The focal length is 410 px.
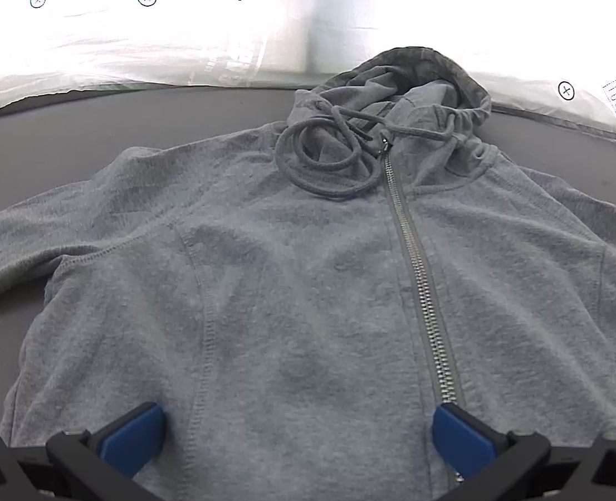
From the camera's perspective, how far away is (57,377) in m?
0.14

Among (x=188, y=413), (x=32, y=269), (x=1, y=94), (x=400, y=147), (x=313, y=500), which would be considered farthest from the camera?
(x=1, y=94)

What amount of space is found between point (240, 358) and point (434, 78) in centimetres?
43.8

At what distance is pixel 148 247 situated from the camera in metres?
0.21

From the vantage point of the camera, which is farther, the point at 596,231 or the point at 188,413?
the point at 596,231

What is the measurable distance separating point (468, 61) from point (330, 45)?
0.19 m

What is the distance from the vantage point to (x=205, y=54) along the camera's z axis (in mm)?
507

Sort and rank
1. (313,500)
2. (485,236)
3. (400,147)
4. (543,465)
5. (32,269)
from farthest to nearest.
(400,147), (485,236), (32,269), (313,500), (543,465)

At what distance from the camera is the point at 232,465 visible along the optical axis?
0.12 meters

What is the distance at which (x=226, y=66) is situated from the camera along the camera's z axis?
0.51 m

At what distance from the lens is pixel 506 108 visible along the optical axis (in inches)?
19.43

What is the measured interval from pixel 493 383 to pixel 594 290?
10.3cm

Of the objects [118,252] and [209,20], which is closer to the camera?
[118,252]

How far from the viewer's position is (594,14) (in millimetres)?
408

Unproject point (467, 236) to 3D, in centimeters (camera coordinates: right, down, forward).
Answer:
(9.6, -1.0, 23.9)

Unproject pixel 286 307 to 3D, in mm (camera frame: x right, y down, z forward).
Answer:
(-10, 25, 184)

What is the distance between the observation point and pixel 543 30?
1.469ft

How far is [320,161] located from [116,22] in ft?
1.36

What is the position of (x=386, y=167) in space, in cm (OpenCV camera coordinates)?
(5.7, -6.2, 29.8)

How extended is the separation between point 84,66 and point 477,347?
0.62 m

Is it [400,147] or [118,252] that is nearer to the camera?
[118,252]

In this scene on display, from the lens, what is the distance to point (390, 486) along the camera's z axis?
4.69 inches

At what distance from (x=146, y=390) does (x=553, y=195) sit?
0.30m
